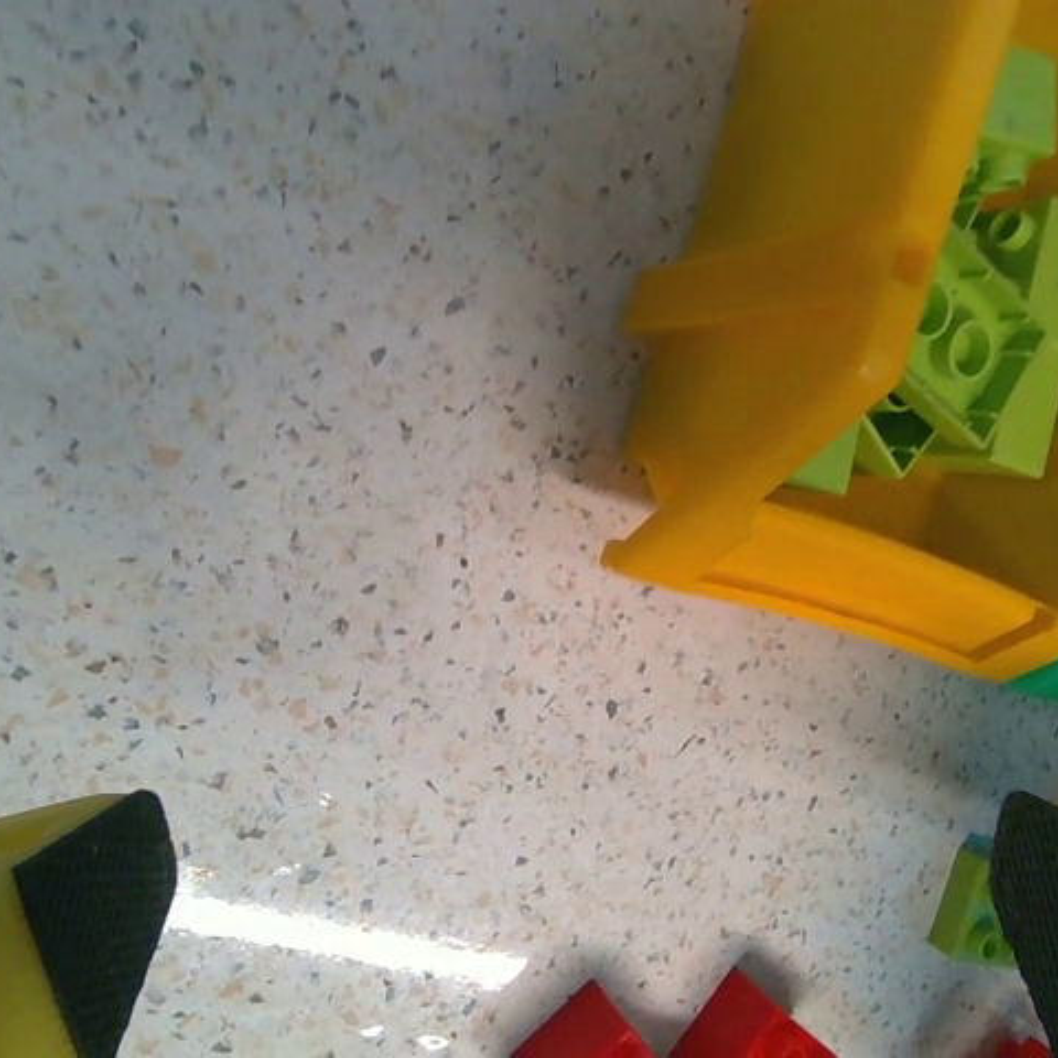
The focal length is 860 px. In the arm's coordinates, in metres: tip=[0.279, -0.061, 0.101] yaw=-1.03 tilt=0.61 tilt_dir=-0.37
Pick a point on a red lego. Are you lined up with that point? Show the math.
Red lego: pixel (739, 1023)
Going straight down, the gripper lands at: (368, 651)
Gap right in the picture ≈ 0.089 m
Gap up in the picture ≈ -0.105 m
Picture right, in the arm's axes = (cos(yaw), sin(yaw)) = (cos(-1.03), sin(-1.03)) = (0.515, -0.857)
Picture up, in the arm's axes = (-sin(yaw), cos(yaw)) = (0.857, 0.515)
Move = gap right × picture right + gap up × picture up = 0.089 × (0.515, -0.857) + (-0.105) × (0.857, 0.515) = (-0.044, -0.130) m
Target = tip + move = (0.279, -0.061) + (-0.044, -0.130) = (0.235, -0.191) m
Distance to move = √((-0.044)² + (-0.130)²) = 0.137 m
Lined up (within 0.02 m)? 0.137 ≥ 0.02, so no
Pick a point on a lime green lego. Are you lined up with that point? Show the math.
Lime green lego: pixel (964, 931)
Going straight down, the gripper lands at: (368, 651)
Gap right in the picture ≈ 0.176 m
Gap up in the picture ≈ -0.106 m
Picture right, in the arm's axes = (cos(yaw), sin(yaw)) = (cos(-1.03), sin(-1.03)) = (0.515, -0.857)
Picture up, in the arm's axes = (-sin(yaw), cos(yaw)) = (0.857, 0.515)
Move = gap right × picture right + gap up × picture up = 0.176 × (0.515, -0.857) + (-0.106) × (0.857, 0.515) = (0.000, -0.205) m
Target = tip + move = (0.279, -0.061) + (0.000, -0.205) = (0.279, -0.266) m
Distance to move = √(0.000² + (-0.205)²) = 0.205 m
Lined up (within 0.02 m)? 0.205 ≥ 0.02, so no
